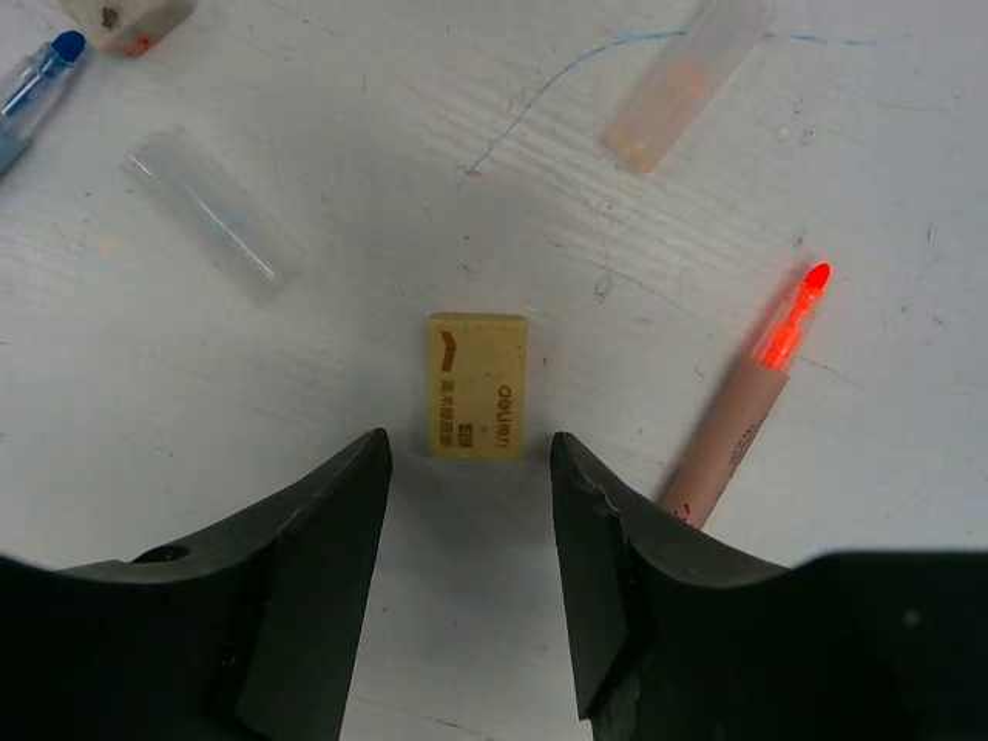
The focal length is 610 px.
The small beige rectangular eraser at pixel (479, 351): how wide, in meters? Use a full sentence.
To grasp the small beige rectangular eraser at pixel (479, 351), the gripper must open about 0.021 m.

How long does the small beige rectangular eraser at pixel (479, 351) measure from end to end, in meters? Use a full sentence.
The real-world length of the small beige rectangular eraser at pixel (479, 351) comes to approximately 0.033 m.

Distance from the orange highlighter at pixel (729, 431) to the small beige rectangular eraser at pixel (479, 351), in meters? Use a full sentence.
The 3D distance between the small beige rectangular eraser at pixel (479, 351) and the orange highlighter at pixel (729, 431) comes to 0.063 m.

